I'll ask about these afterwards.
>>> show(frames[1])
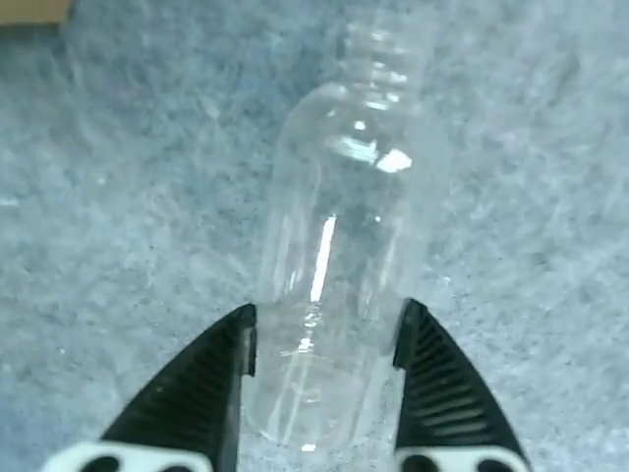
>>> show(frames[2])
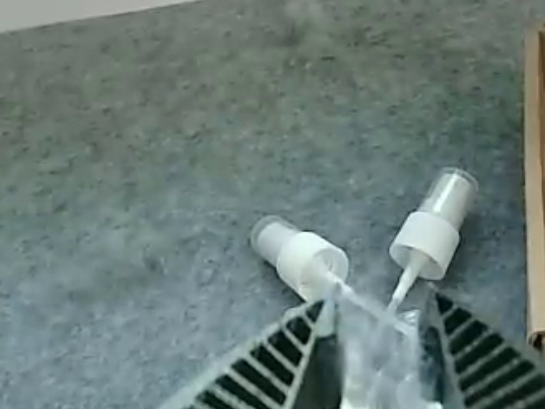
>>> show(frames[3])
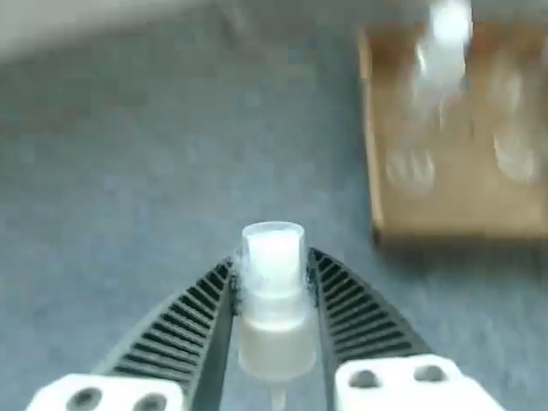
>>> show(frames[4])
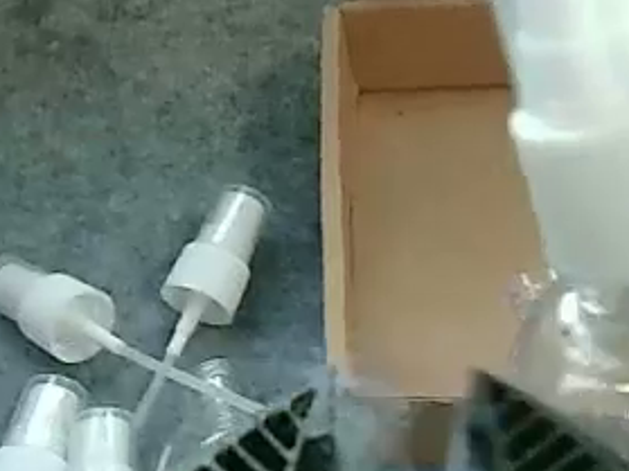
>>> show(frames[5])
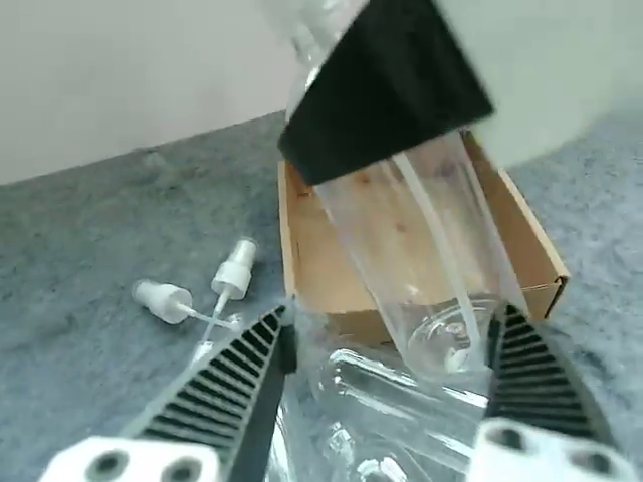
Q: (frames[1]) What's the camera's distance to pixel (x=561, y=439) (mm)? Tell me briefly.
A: It's 166 mm away.
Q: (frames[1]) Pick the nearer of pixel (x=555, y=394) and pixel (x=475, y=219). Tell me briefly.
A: I'd say pixel (x=475, y=219).
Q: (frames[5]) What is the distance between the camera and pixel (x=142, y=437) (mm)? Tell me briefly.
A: 82 mm or so.
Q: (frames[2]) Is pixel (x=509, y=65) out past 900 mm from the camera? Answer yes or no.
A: No
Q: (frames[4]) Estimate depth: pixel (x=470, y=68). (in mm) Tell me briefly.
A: Somewhere near 463 mm.
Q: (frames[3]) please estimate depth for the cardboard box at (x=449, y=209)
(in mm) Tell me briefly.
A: Its depth is about 289 mm.
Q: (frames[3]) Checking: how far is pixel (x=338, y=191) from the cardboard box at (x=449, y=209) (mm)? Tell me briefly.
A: About 81 mm, straight-line.
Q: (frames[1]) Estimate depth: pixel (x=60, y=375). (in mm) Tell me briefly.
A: 163 mm or so.
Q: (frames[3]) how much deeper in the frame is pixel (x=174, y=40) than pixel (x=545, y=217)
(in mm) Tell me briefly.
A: It's 103 mm deeper.
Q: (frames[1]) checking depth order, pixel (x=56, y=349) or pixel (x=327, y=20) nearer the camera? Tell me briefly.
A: Pixel (x=327, y=20) is nearer.
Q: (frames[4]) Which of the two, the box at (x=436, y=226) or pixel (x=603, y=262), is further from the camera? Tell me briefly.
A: The box at (x=436, y=226) is further.
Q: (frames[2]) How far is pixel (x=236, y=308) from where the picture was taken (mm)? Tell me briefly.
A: It's about 396 mm away.
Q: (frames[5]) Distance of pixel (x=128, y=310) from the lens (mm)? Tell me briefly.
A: It's about 408 mm away.
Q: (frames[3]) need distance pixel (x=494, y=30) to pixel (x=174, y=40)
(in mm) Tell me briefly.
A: approx 272 mm
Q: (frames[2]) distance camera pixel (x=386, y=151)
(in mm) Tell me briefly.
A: Maybe 461 mm.
